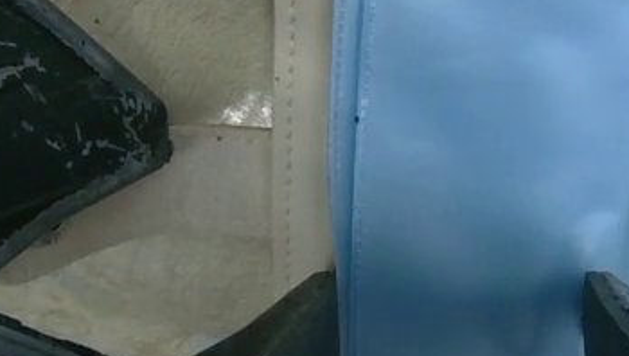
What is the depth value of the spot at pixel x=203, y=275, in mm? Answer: 164 mm
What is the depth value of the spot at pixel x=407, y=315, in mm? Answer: 152 mm
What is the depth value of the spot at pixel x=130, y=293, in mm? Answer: 168 mm
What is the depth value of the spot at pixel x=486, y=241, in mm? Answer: 145 mm
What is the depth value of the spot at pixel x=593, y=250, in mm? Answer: 141 mm
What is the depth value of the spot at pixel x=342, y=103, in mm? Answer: 145 mm
